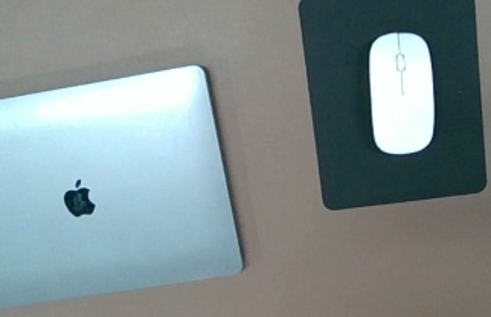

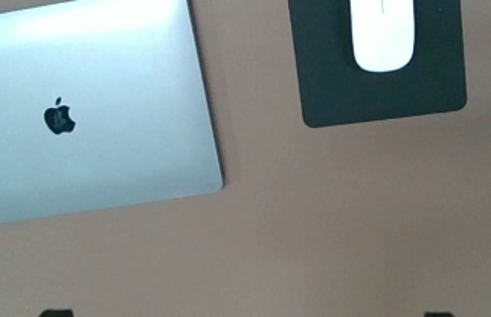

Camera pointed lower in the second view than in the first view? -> yes
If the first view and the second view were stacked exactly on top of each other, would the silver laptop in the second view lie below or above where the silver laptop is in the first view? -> above
